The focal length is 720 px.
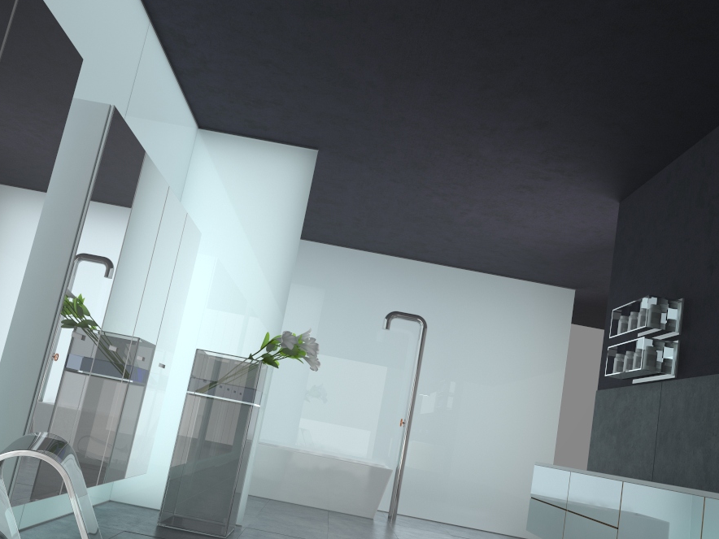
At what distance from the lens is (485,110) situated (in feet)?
19.6

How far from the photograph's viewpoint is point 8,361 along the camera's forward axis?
3.71 m

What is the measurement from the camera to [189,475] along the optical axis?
5940 millimetres

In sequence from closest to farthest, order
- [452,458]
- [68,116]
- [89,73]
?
1. [68,116]
2. [89,73]
3. [452,458]

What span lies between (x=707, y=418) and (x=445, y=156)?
339 centimetres

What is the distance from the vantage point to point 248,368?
615 centimetres

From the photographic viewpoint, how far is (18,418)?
12.0 ft

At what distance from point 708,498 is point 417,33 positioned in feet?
11.2

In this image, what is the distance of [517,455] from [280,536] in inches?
201

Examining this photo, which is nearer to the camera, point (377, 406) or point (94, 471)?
point (94, 471)

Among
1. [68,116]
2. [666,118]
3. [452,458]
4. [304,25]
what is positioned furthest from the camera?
[452,458]

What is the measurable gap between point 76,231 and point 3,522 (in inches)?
85.8

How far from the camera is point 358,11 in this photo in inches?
193

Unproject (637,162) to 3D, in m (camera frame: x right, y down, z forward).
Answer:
(2.43, -0.94, 6.42)

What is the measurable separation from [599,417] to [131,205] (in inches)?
183

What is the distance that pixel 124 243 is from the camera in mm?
4587

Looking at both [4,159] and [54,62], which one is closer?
[4,159]

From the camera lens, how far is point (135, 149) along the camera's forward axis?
4497 mm

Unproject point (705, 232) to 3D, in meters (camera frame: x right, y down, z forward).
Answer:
(2.56, -0.28, 5.43)

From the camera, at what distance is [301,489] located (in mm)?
9246

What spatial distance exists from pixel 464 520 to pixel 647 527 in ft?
22.9

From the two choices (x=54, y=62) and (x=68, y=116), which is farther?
(x=68, y=116)

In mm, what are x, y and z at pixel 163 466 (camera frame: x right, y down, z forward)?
(-1846, 1857, 6706)
